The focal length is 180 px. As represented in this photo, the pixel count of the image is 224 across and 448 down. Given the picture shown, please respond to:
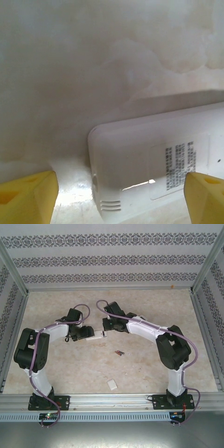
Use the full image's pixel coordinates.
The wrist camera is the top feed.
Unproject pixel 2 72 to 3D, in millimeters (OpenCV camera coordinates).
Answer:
(-47, -17, 81)

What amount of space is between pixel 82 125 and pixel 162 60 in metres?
0.058

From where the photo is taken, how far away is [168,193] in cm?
10.2

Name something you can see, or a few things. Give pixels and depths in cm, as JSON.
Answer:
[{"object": "white remote control", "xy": [160, 154], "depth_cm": 9.5}]

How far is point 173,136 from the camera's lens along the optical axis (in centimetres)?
9.6

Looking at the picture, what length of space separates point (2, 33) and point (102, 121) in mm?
60

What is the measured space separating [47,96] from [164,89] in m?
0.066

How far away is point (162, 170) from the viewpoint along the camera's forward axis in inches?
3.81

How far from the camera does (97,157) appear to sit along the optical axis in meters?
0.087

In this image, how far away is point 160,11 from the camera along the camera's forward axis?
0.330ft

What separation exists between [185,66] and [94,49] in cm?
5.8

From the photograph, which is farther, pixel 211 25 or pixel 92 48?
pixel 211 25

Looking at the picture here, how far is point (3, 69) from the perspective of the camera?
3.17 inches

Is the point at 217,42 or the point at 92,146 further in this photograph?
the point at 217,42

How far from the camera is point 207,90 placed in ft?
0.400

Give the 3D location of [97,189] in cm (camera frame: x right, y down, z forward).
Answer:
(-0.7, 4.0, 9.3)

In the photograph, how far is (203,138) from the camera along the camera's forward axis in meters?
0.103
